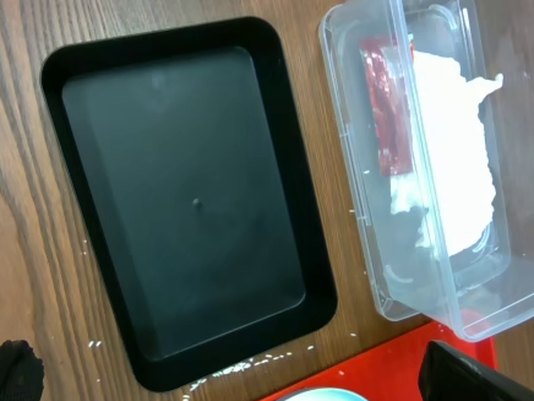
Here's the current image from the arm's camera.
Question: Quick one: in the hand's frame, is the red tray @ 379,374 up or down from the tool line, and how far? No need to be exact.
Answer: down 263 millimeters

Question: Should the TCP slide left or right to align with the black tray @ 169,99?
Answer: left

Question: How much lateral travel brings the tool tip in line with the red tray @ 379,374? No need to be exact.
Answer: right 160 millimeters

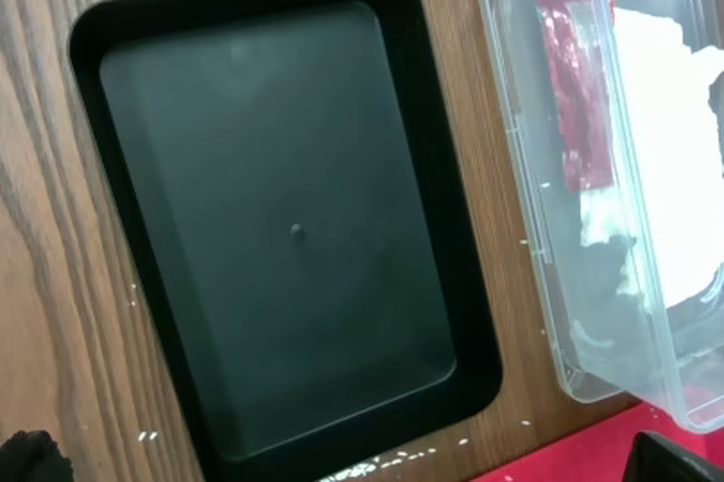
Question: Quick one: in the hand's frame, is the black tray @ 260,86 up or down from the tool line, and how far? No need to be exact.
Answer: up 12 millimeters

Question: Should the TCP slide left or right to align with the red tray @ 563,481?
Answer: right

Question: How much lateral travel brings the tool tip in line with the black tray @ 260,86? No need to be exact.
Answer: left 50 millimeters

